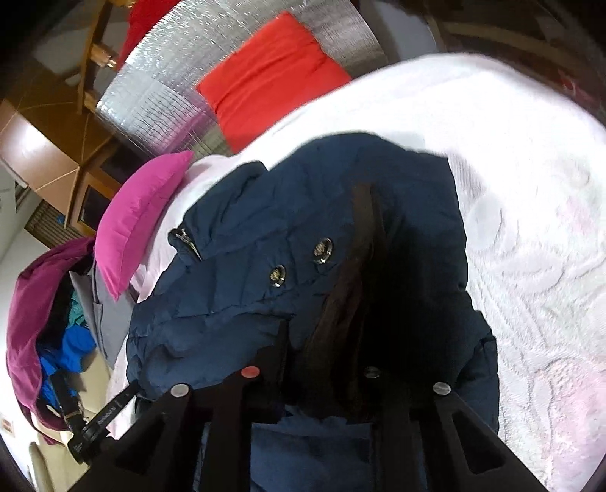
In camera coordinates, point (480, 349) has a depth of 8.1 cm.
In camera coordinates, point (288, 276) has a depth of 15.0 cm.
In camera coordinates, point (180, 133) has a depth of 71.9 cm.
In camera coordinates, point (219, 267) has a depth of 20.1 cm.
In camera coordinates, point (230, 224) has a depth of 25.0 cm.
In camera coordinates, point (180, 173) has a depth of 44.1 cm.
